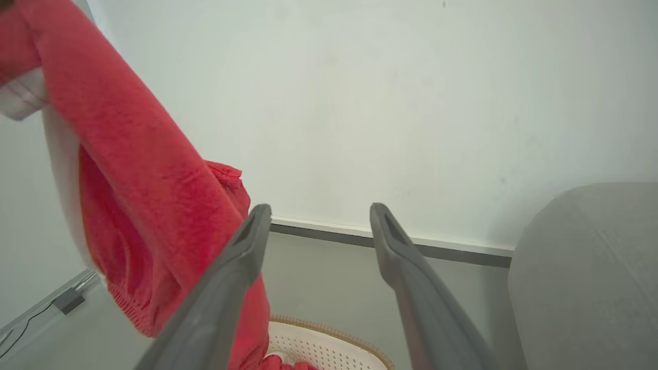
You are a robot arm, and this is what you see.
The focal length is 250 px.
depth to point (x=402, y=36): 45.7 centimetres.
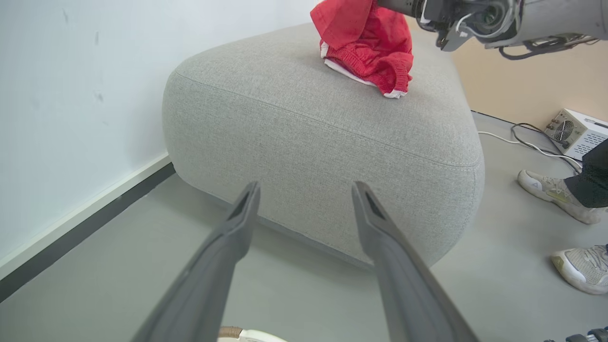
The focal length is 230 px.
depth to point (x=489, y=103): 120.7 centimetres.
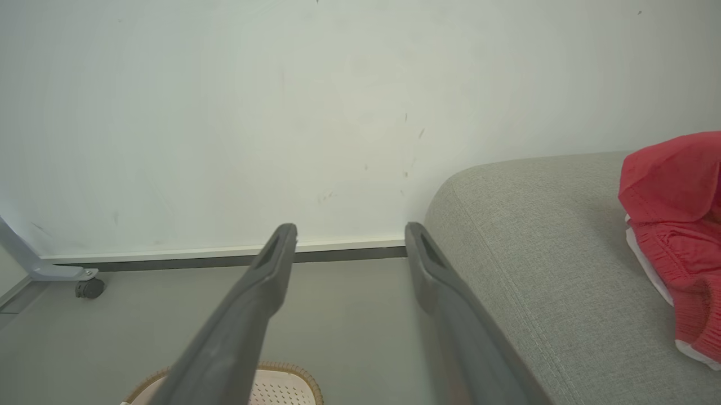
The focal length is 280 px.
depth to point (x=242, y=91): 51.5 centimetres.
